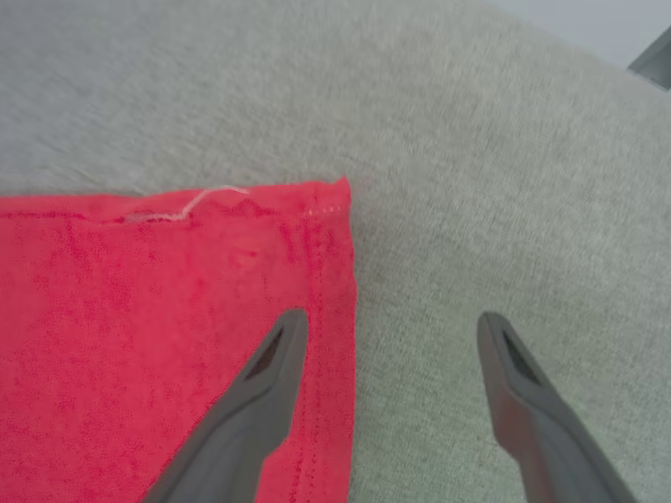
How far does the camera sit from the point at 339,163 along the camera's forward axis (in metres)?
0.180

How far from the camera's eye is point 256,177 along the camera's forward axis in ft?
0.575

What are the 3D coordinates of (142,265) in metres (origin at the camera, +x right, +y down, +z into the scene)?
(-0.068, 0.005, 0.162)

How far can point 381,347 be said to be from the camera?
165mm

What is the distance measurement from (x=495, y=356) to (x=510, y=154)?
0.117m

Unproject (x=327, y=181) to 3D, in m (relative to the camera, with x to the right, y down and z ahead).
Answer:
(-0.003, -0.028, 0.177)

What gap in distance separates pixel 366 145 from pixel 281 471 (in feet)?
0.420

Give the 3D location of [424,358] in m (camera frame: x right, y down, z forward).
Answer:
(0.034, 0.042, 0.166)

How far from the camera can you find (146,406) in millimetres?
154

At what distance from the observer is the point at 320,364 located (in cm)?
16.0

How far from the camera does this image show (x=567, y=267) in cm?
17.8

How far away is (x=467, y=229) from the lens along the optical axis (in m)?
0.178

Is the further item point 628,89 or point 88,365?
point 628,89

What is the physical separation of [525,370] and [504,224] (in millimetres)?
95

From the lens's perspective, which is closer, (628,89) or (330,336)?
(330,336)

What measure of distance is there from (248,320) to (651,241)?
0.592ft

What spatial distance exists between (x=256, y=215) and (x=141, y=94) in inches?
2.73

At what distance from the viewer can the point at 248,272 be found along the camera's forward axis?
164 millimetres

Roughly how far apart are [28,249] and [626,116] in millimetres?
263

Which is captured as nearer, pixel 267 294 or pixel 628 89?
pixel 267 294

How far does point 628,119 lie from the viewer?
0.200 metres
